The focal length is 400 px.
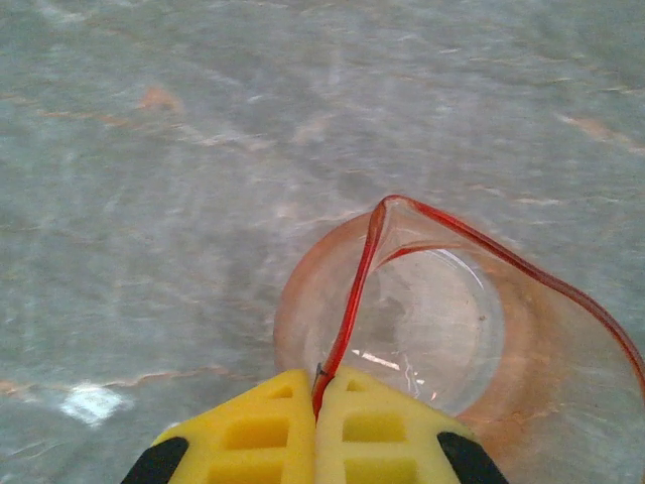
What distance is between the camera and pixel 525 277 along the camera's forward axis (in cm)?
22.1

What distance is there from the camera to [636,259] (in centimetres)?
23.2

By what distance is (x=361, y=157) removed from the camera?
20.7cm

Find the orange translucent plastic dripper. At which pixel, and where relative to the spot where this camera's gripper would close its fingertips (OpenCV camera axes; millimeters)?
(443, 333), offset (66, 13, 117)

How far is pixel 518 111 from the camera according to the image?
0.727 ft

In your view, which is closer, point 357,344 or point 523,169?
point 357,344

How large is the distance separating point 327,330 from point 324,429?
0.13 meters

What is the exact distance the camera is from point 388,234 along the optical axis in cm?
20.7

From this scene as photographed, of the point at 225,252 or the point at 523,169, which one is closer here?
the point at 225,252

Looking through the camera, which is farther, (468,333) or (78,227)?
(468,333)

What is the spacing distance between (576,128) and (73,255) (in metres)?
0.28

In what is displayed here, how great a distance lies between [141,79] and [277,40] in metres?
0.07

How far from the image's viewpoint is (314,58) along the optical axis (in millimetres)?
203

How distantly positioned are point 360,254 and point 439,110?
90mm

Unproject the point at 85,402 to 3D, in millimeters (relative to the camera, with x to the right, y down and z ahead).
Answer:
(-108, 75, 183)

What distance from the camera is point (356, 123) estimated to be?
206mm

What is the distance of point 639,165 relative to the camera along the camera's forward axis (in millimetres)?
234

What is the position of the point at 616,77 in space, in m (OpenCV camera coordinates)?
(0.177, -0.098, 0.232)
